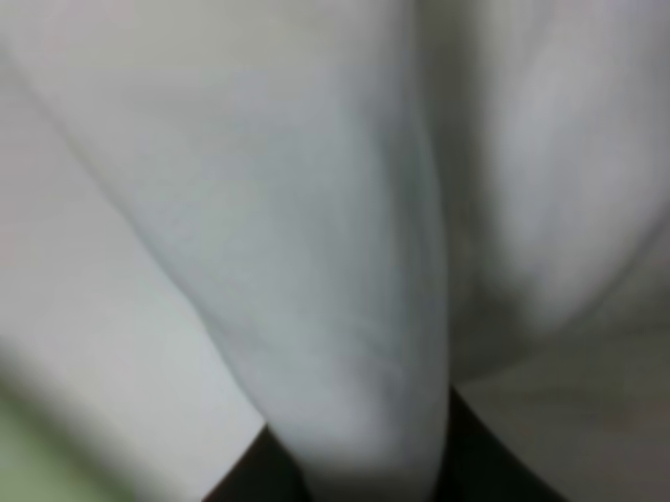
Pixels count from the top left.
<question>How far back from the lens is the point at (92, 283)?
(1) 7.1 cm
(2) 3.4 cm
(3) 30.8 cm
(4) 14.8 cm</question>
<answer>(4)</answer>
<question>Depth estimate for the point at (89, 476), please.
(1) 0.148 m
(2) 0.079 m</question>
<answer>(1)</answer>
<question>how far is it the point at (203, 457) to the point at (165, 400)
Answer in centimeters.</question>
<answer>1.6 cm</answer>
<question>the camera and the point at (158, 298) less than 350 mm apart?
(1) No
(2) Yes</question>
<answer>(2)</answer>
